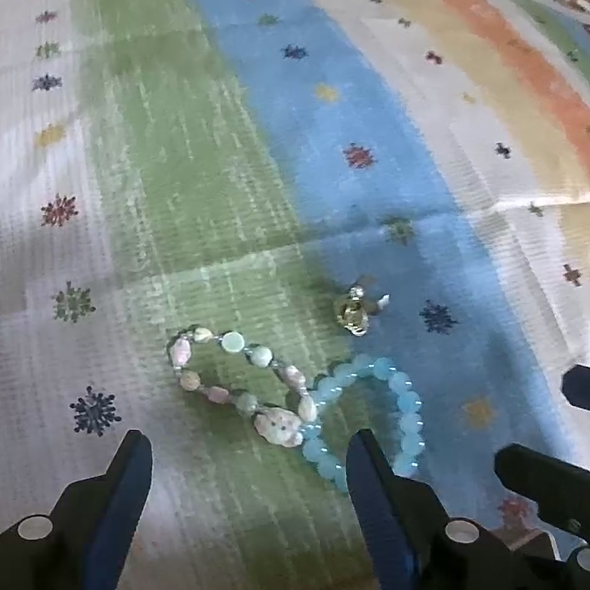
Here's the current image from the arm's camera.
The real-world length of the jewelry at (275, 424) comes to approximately 3 inches.
